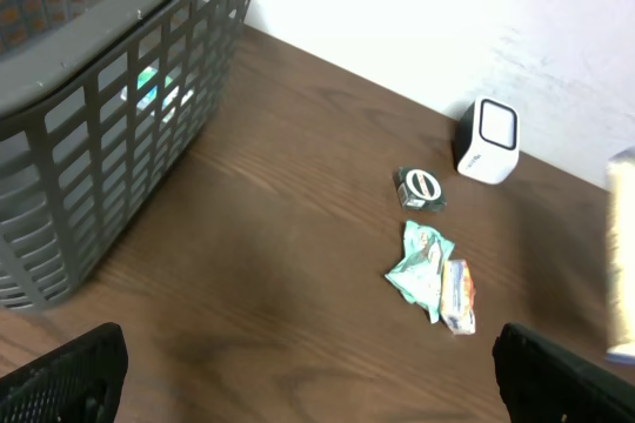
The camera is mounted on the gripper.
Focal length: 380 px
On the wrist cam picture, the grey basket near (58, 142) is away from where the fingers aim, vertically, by 0.9 inches up.
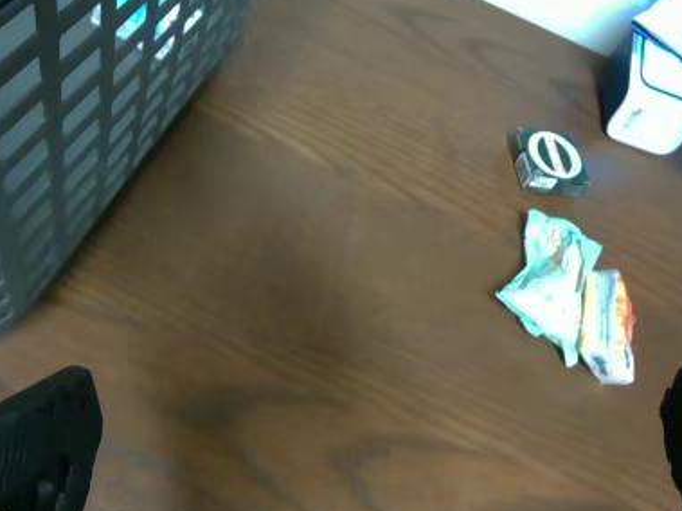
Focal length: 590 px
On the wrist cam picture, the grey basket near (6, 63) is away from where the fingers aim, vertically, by 1.2 inches up.
